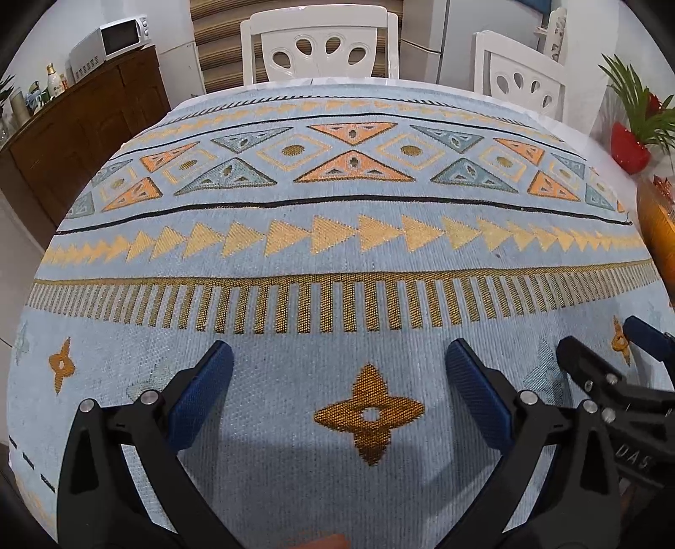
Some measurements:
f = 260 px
Need the closer of the surface at (269, 298) and the surface at (266, 146) to the camera. Answer in a sentence. Answer: Measured from the camera, the closer of the surface at (269, 298) and the surface at (266, 146) is the surface at (269, 298).
Which object, the surface at (229, 155) or the surface at (114, 255), has more distance to the camera? Answer in a sentence. Answer: In terms of distance to the camera, between the surface at (229, 155) and the surface at (114, 255) the larger belongs to the surface at (229, 155).
For this image, is the surface at (302, 306) less than 80 mm away from the camera? Answer: No
For this image, determine the depth of the surface at (420, 226). In millimetres, please. A rough figure will do. Answer in a sentence. Answer: Along the camera's viewing axis, the surface at (420, 226) is 150 mm out.
Guess how far the surface at (308, 324) is from the lens. In millimetres, please. A rough figure will do. Answer in a sentence. Answer: The distance from the camera to the surface at (308, 324) is 115 mm.
Work out how far the surface at (114, 255) is from the surface at (420, 226). In millimetres, please. A rough figure will do. Answer in a sentence. Answer: A string stretched from the surface at (114, 255) to the surface at (420, 226) would measure 212 mm.
I'm wondering how far the surface at (308, 324) is from the surface at (269, 298). In millimetres, please. A rough figure will do. Answer in a sentence. Answer: The real-world distance between the surface at (269, 298) and the surface at (308, 324) is approximately 24 mm.
